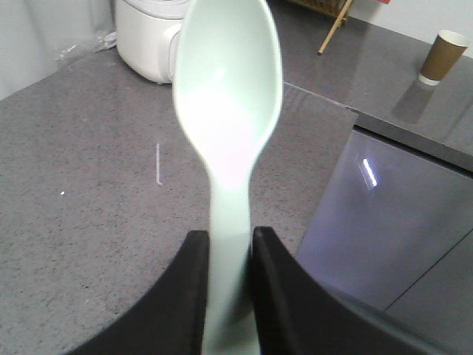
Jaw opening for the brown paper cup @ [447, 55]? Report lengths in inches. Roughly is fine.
Just about 3 inches.
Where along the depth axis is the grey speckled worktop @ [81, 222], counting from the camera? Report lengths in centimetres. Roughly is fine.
That's 55 centimetres.
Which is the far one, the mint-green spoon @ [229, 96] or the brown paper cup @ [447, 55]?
It would be the brown paper cup.
